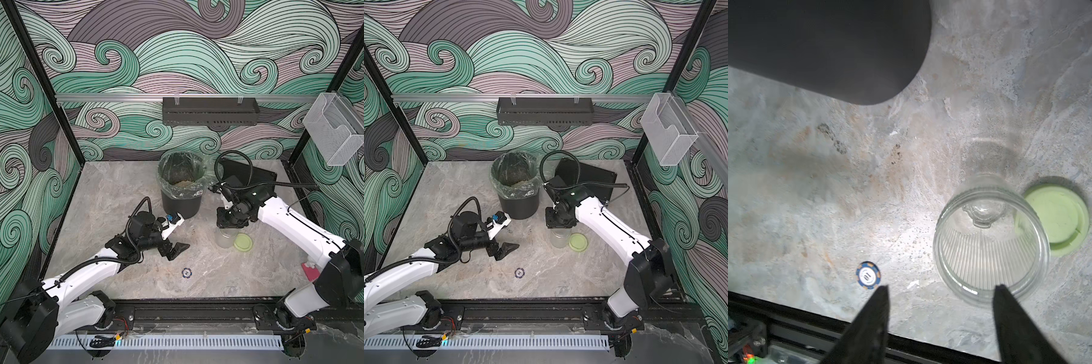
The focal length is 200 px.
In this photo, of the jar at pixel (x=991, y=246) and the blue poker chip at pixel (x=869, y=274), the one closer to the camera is the jar.
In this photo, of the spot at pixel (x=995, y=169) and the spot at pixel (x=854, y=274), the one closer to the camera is the spot at pixel (x=995, y=169).
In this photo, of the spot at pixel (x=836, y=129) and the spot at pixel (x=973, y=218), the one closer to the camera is the spot at pixel (x=973, y=218).
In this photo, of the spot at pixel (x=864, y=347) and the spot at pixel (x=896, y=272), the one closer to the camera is the spot at pixel (x=864, y=347).
